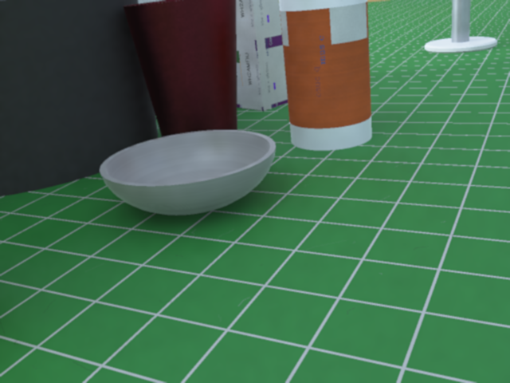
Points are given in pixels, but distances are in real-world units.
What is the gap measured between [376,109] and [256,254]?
0.255 metres

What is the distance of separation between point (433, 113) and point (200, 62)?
186mm

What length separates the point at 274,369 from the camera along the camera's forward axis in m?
0.167

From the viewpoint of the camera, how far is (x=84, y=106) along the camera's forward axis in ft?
1.166

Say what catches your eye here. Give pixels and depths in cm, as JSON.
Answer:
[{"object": "cup", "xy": [188, 62], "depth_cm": 35.4}]

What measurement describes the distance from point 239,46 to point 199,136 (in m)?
0.176

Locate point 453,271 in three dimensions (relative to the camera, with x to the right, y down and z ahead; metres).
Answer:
(0.075, 0.030, 0.208)

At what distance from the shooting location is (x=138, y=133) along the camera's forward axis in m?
0.400

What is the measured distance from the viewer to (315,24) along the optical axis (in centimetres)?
33.7

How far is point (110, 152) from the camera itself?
377 millimetres

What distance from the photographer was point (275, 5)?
0.476m

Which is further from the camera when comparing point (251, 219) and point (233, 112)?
point (233, 112)

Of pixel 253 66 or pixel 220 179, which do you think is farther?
pixel 253 66

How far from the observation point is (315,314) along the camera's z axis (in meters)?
0.191

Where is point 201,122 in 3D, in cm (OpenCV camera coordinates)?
(-3.7, -4.7, 37.4)

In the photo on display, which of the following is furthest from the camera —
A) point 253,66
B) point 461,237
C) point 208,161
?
point 253,66

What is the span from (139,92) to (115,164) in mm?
108

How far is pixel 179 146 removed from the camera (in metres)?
0.339
